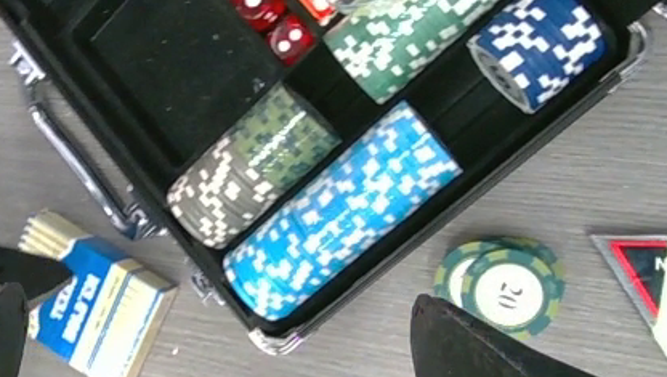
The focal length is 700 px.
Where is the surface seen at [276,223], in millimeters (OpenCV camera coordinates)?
(-26, 16, 310)

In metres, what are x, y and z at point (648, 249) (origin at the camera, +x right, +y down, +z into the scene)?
(0.131, 0.026, 0.313)

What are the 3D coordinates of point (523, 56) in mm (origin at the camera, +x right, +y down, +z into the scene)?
(71, -50, 282)

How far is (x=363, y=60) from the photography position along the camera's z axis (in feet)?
0.97

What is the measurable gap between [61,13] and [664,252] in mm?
314

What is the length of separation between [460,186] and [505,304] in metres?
0.05

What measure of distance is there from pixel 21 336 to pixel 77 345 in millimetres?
235

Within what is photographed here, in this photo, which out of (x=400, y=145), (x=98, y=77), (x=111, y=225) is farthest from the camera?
(x=111, y=225)

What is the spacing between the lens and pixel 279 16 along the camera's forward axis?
333 mm

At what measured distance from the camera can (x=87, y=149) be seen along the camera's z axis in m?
0.38

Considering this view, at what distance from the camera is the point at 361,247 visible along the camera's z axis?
307mm

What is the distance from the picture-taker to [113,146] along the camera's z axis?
335 mm

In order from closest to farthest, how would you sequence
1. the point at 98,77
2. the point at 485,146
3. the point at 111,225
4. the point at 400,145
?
the point at 400,145, the point at 485,146, the point at 98,77, the point at 111,225

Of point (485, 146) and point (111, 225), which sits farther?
point (111, 225)

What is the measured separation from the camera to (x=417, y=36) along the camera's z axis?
294 mm

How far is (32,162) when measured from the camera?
0.39 metres

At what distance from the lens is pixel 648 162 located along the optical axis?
1.046 feet

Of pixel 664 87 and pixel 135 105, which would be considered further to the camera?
pixel 135 105

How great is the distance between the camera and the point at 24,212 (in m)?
0.39

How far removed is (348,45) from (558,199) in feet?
0.39

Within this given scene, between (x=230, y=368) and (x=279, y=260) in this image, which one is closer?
(x=279, y=260)

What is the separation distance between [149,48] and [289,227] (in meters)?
0.13

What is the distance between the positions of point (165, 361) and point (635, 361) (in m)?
0.23
